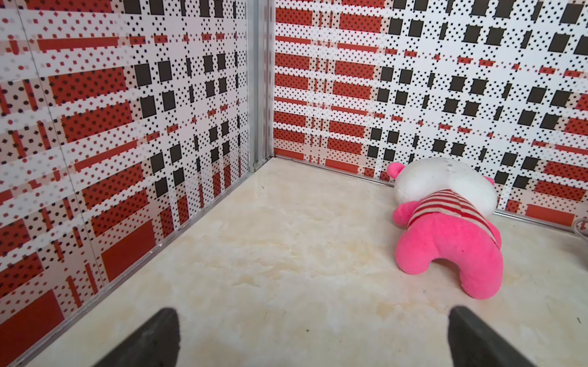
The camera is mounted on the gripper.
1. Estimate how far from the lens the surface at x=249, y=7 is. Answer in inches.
~17.7 in
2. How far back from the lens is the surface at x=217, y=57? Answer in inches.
~16.6 in
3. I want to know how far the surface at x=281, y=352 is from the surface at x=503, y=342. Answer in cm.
~20.2 cm
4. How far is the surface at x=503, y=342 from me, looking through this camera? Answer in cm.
~7.5 cm
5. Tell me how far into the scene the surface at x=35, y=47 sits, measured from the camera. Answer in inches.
~9.0 in
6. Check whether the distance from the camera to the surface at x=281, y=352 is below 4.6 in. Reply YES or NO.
NO
